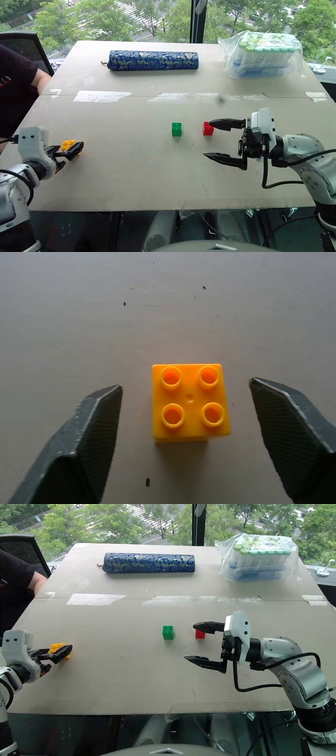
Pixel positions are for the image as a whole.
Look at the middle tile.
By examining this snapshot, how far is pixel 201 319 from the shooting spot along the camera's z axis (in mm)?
141

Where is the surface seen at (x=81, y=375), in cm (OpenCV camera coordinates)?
(-5.0, -0.2, 12.1)

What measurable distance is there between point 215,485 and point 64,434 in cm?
7.4

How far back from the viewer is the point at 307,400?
0.071 m

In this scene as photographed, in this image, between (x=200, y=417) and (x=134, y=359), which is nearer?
(x=200, y=417)

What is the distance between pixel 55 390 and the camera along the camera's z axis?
11.6 centimetres

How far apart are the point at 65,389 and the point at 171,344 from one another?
68 mm

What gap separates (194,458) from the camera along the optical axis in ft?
0.349

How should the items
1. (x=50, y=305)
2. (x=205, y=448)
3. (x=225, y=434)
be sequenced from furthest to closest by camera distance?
1. (x=50, y=305)
2. (x=205, y=448)
3. (x=225, y=434)

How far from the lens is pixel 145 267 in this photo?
6.19 inches

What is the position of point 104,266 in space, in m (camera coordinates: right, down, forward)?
(-0.048, -0.085, 0.156)

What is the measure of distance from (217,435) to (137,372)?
60 millimetres

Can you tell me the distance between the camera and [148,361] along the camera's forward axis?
0.416ft

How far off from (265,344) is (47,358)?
13.7cm

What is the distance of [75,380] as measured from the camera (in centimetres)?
11.9

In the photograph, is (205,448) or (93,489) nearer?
(93,489)

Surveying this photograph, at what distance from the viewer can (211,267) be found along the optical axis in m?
0.160

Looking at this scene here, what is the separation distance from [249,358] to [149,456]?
8.3 centimetres

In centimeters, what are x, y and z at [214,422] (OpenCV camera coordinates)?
(2.0, 1.8, 8.8)

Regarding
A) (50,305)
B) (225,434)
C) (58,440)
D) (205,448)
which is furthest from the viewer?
(50,305)

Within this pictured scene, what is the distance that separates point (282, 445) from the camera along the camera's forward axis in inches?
2.90

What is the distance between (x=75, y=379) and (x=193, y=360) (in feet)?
0.232

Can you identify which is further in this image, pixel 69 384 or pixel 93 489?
pixel 69 384
